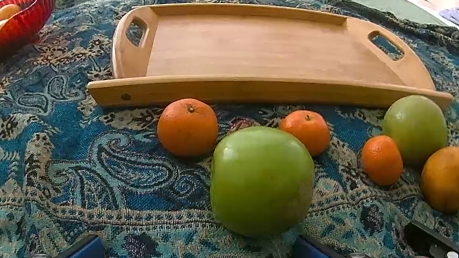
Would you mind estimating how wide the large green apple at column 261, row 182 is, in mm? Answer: Probably around 49 mm.
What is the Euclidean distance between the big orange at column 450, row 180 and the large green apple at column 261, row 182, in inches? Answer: I'd say 5.5 in.
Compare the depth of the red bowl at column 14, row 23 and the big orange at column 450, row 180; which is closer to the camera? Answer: The big orange is nearer the lens.
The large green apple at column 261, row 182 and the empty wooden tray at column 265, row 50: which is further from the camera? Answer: The empty wooden tray is the farther one.
